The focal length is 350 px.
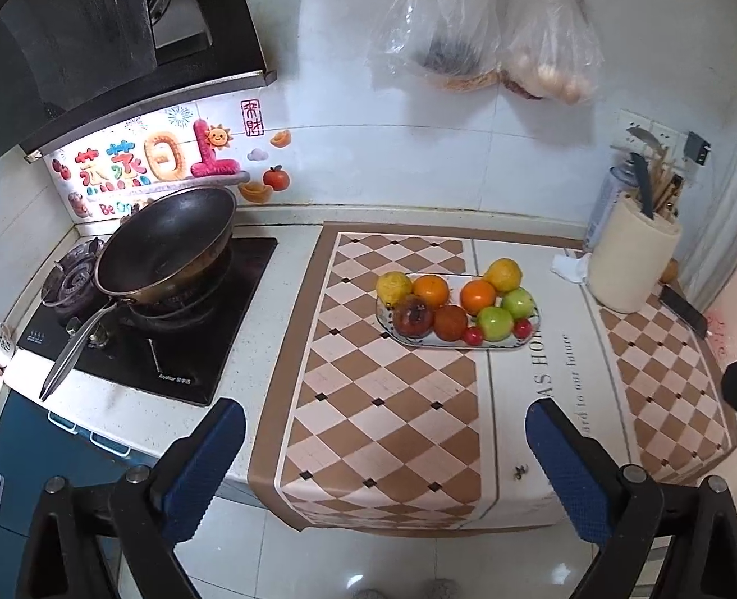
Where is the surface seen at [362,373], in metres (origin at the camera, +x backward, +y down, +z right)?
(-0.516, 0.113, -0.010)

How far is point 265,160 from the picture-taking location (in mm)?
680

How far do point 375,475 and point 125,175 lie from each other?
2.998 feet

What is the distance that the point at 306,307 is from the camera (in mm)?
611

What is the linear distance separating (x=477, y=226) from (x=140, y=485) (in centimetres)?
77.2

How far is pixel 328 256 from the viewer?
702mm

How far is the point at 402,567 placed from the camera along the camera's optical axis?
883mm

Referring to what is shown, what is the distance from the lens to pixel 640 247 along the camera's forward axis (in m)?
0.462

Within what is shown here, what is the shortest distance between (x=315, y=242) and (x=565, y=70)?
0.593 m

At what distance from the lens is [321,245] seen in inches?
28.55

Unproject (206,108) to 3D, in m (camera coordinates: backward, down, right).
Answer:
(-0.584, -0.397, -0.342)

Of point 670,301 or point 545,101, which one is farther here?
point 670,301

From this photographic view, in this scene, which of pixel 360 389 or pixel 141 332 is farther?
pixel 141 332

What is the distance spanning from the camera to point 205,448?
84mm

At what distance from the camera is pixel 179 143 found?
64.5 cm

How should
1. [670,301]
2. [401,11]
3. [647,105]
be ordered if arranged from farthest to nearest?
[670,301] → [647,105] → [401,11]

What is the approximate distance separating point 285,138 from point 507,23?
1.569 feet

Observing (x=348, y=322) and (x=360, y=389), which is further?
(x=348, y=322)

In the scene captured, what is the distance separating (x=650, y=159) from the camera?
16.95 inches

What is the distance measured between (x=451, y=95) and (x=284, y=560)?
1381 millimetres

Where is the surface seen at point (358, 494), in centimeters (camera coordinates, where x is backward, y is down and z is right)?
(-39.3, 25.0, -1.5)

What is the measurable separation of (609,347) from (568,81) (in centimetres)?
46.6

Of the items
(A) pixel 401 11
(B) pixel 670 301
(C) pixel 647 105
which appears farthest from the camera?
(B) pixel 670 301
